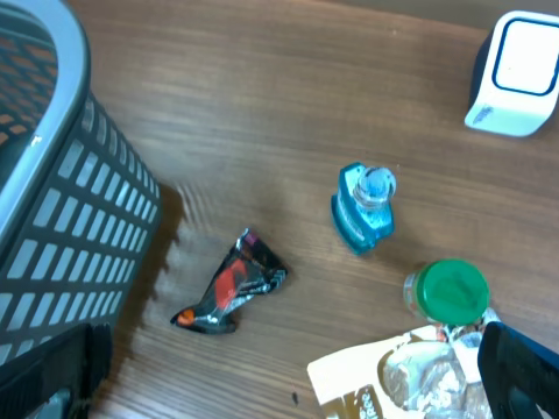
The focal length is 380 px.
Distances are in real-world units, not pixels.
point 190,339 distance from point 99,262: 6.4 in.
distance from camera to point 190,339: 17.9 in.
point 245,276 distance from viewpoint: 17.6 in.
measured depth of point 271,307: 18.0 in.
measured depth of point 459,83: 20.2 in.
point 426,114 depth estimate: 19.9 in.
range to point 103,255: 13.9 in.
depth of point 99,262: 13.7 in.
